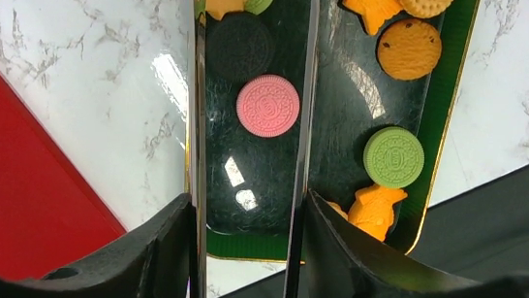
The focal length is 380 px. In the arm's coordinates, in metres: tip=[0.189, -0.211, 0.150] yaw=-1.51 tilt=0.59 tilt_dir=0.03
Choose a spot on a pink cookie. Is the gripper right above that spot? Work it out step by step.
Pink cookie: at (267, 106)
Where the gripper would land: (245, 126)
Error right in the image ≈ 0.016 m
Error up in the image ≈ 0.015 m
Image right, in the arm's axes = (cos(yaw), sin(yaw)) = (cos(-1.51), sin(-1.51)) = (0.061, -0.998)
Image up, in the arm's axes = (-sin(yaw), cos(yaw)) = (0.998, 0.061)
Move = error right · image right + error up · image up = 0.016 · (0.061, -0.998) + 0.015 · (0.998, 0.061) = (0.016, -0.015) m
Target = tip + move = (0.189, -0.211) + (0.016, -0.015) = (0.205, -0.226) m
Length of the move = √(0.016² + (-0.015)²) = 0.022 m
Lined up (within 0.02 m)? 0.022 ≥ 0.02, so no
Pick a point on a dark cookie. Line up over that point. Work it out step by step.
Dark cookie: at (239, 46)
Where the gripper would land: (245, 126)
Error right in the image ≈ -0.003 m
Error up in the image ≈ 0.056 m
Image right, in the arm's axes = (cos(yaw), sin(yaw)) = (cos(-1.51), sin(-1.51)) = (0.061, -0.998)
Image up, in the arm's axes = (-sin(yaw), cos(yaw)) = (0.998, 0.061)
Move = error right · image right + error up · image up = -0.003 · (0.061, -0.998) + 0.056 · (0.998, 0.061) = (0.056, 0.006) m
Target = tip + move = (0.189, -0.211) + (0.056, 0.006) = (0.245, -0.205) m
Length of the move = √(0.056² + 0.006²) = 0.056 m
Lined up before the move (within 0.02 m)? 0.056 ≥ 0.02, so no
